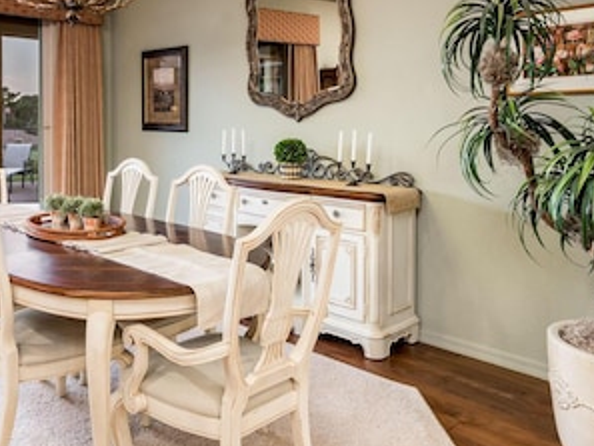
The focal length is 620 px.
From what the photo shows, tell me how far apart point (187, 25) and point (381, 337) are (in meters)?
2.84

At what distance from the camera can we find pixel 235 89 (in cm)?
446

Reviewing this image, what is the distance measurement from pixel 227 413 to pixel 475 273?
2.04 m

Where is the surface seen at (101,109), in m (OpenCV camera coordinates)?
(-1.74, -1.01, 5.23)

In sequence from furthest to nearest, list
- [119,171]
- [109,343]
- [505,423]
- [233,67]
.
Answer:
[233,67] > [119,171] > [505,423] > [109,343]

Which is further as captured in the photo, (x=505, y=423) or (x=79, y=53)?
(x=79, y=53)

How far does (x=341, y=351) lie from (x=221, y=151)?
180cm

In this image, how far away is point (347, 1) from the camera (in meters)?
3.74

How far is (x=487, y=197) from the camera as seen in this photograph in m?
3.37

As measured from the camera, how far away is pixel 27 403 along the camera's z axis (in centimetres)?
264

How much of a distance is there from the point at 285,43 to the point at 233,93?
0.59 m

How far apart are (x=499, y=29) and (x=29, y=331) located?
2090 millimetres

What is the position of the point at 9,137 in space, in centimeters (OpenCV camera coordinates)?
(-241, -72, 482)

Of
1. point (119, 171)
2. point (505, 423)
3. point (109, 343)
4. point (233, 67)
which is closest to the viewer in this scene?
point (109, 343)

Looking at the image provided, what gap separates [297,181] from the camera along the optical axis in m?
3.81

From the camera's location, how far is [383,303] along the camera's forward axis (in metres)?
3.43

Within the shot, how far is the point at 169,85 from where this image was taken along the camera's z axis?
491 cm

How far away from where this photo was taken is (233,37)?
444 centimetres

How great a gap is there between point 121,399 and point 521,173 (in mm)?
2269

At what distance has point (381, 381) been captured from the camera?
3159 mm

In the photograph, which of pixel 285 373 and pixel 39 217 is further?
pixel 39 217

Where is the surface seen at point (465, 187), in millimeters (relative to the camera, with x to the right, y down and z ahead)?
(854, -199, 3445)
